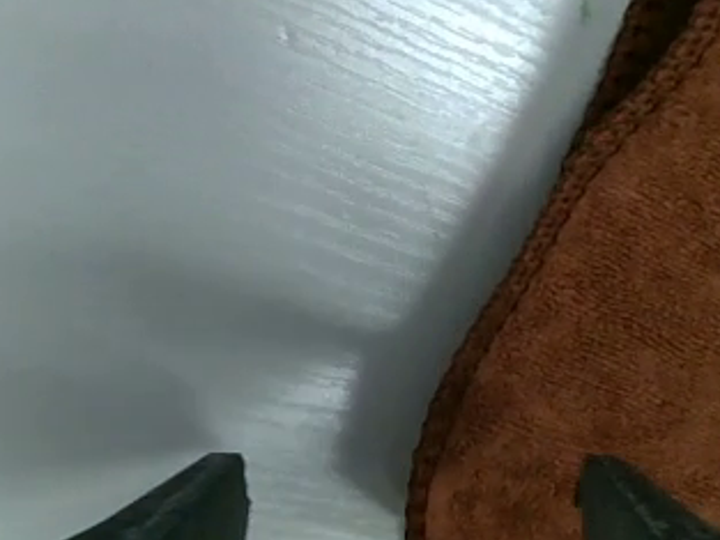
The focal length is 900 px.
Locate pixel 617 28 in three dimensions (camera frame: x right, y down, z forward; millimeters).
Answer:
(44, -41, 155)

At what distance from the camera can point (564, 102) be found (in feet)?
0.513

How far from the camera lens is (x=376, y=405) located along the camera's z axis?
16.5cm

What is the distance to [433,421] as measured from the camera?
0.529 ft

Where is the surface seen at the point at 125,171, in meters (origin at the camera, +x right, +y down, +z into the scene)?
(-0.035, -0.014, 0.139)

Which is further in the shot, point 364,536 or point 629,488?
point 364,536

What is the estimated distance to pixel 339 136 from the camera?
14.7 centimetres

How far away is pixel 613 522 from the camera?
0.402ft

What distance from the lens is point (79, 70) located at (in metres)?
0.133

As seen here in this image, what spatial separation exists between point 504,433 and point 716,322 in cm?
4.7

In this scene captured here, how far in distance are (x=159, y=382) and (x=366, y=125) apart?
0.054 meters

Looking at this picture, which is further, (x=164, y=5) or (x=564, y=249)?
(x=564, y=249)

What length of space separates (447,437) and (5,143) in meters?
0.084

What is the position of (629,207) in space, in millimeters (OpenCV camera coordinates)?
(46, -11, 154)

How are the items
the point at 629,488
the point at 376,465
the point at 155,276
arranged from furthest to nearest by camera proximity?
the point at 376,465
the point at 155,276
the point at 629,488

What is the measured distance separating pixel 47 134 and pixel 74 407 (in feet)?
0.143

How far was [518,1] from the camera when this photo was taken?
0.148 m

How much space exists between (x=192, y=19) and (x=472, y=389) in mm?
75

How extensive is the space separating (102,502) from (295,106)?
74mm

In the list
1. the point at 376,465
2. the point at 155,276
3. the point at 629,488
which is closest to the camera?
the point at 629,488

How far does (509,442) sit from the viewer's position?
0.162m

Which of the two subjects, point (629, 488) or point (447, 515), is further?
point (447, 515)

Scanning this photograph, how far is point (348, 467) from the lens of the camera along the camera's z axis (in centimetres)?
16.7
